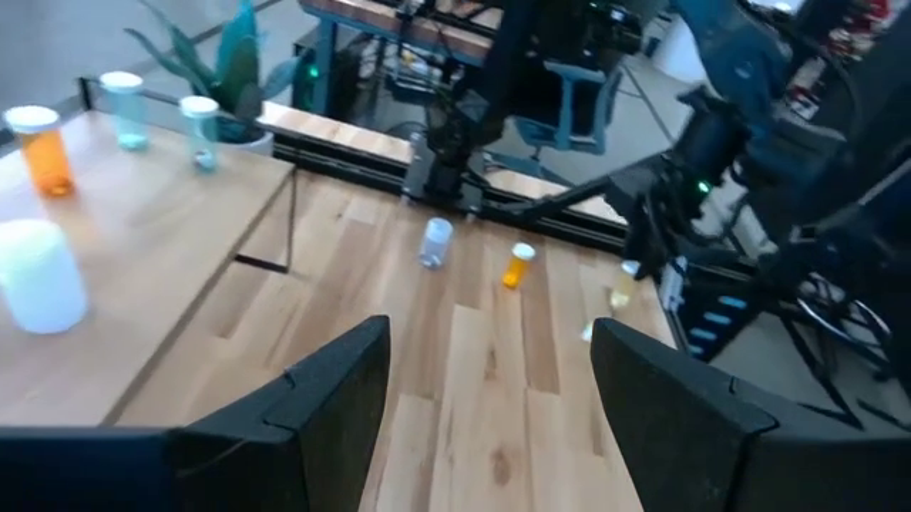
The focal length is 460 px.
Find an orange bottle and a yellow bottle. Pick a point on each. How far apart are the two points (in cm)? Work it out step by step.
Orange bottle: pixel (33, 121), depth ≈ 31.4 cm
Yellow bottle: pixel (523, 251), depth ≈ 61.0 cm
Offset across the image ≈ 38.7 cm
Depth offset = 61.0 - 31.4 = 29.6 cm
Distance = sqrt(offset across the image^2 + depth offset^2) = sqrt(38.7^2 + 29.6^2) = 48.7 cm
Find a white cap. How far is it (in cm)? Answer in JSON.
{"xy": [197, 105], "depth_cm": 38.2}
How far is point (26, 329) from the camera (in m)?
0.265
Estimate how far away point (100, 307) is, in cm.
28.8
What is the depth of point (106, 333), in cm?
27.7
